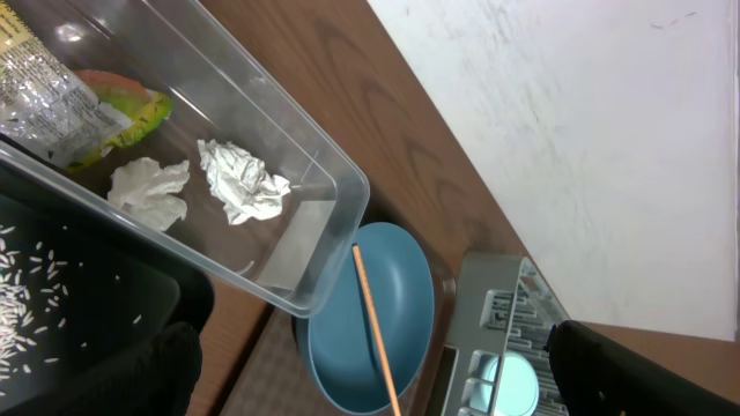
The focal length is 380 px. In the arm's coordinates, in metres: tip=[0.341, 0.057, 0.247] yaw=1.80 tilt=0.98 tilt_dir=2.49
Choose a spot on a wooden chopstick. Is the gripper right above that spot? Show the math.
Wooden chopstick: at (376, 335)
Going straight down, the gripper lands at: (97, 277)
Error right in the image ~ 0.274 m
Error up in the image ~ -0.080 m
Image right, in the arm's axes = (cos(yaw), sin(yaw)) = (cos(1.80), sin(1.80)) = (-0.227, 0.974)
Image up, in the arm's axes = (-sin(yaw), cos(yaw)) = (-0.974, -0.227)
Move = error right * image right + error up * image up = 0.274 * (-0.227, 0.974) + (-0.080) * (-0.974, -0.227) = (0.016, 0.285) m
Goal = tip + move = (0.341, 0.057) + (0.016, 0.285) = (0.357, 0.342) m
Distance to move = sqrt(0.016**2 + 0.285**2) = 0.285 m
Lined up (within 0.02 m)? 0.285 >= 0.02, so no
